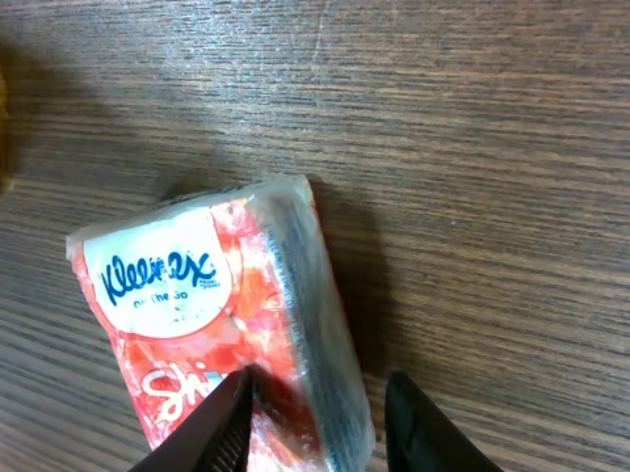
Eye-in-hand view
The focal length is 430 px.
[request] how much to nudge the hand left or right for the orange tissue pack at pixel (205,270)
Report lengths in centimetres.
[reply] Left 2.3 cm.
